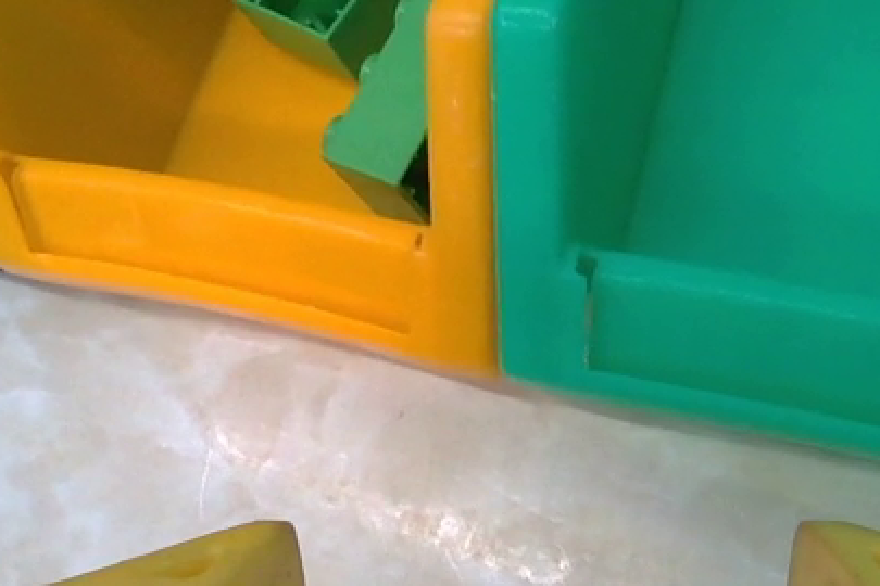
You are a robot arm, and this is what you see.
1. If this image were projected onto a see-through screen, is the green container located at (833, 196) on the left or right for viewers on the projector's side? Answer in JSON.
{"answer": "right"}
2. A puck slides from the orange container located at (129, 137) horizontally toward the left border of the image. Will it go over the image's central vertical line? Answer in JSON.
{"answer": "no"}
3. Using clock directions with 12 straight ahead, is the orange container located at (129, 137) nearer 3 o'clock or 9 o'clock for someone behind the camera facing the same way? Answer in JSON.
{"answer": "9 o'clock"}
